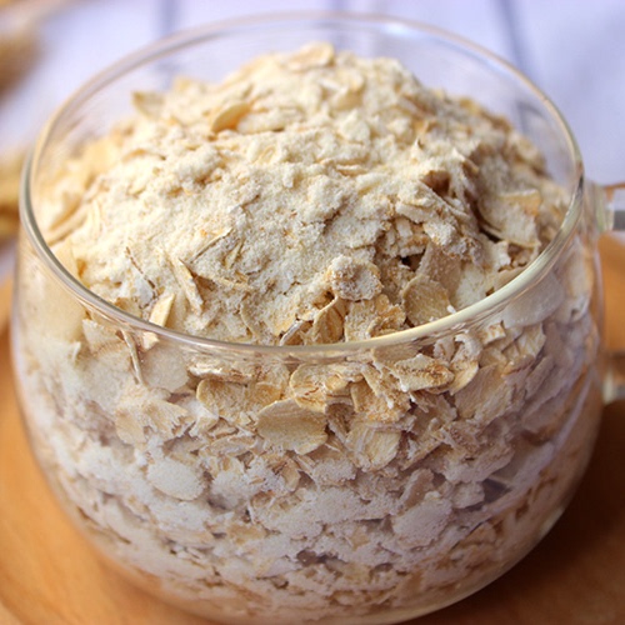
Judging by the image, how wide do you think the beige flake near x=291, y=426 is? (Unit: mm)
7 mm

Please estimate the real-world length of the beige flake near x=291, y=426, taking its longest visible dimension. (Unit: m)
0.01 m

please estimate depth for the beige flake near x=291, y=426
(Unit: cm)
20 cm

